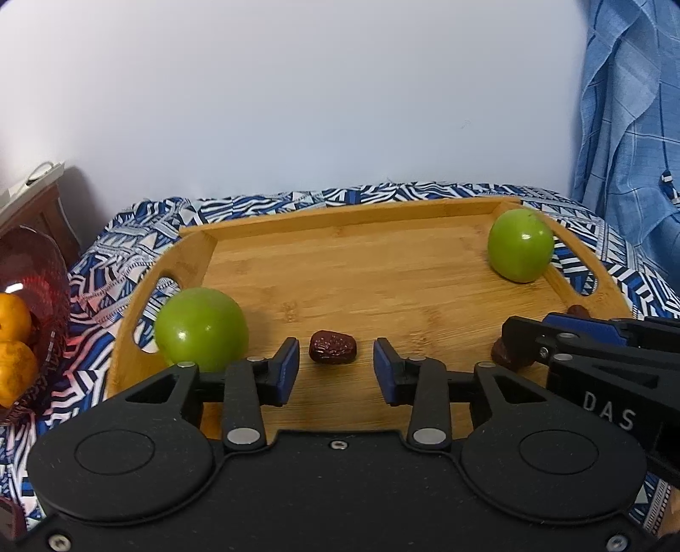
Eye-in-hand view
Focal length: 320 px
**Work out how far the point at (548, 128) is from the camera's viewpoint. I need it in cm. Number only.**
42.9

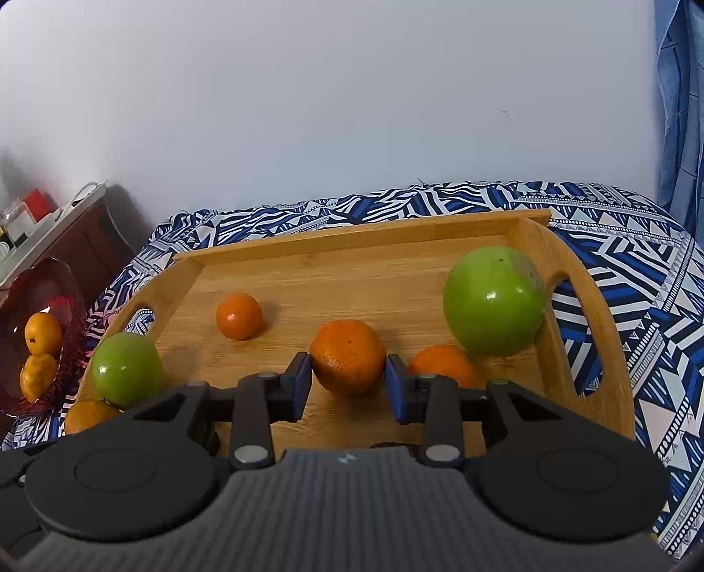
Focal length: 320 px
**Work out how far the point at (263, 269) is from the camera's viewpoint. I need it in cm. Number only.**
29.1

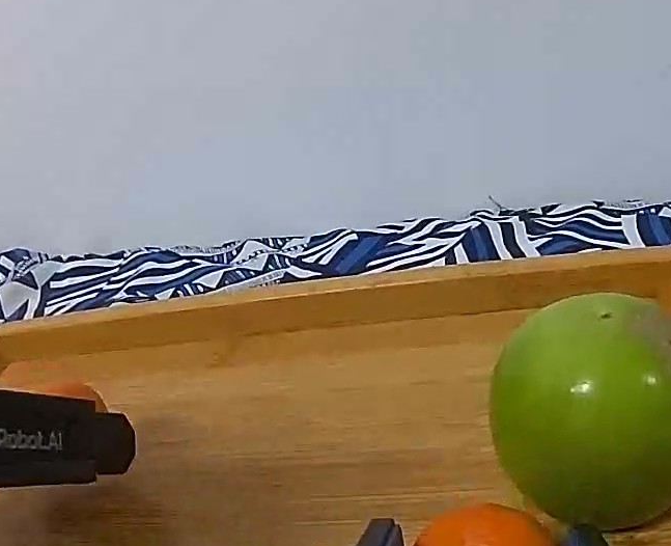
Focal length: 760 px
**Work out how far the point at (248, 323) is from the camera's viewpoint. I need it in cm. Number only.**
31.2

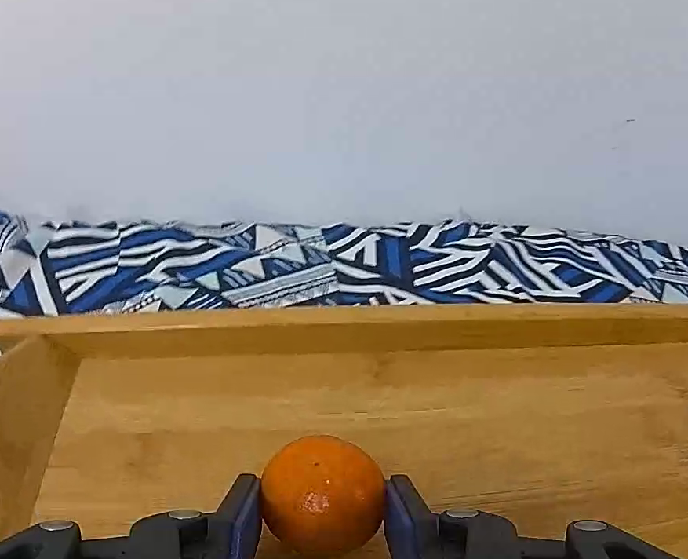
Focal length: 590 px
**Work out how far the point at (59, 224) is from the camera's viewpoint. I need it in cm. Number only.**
36.8

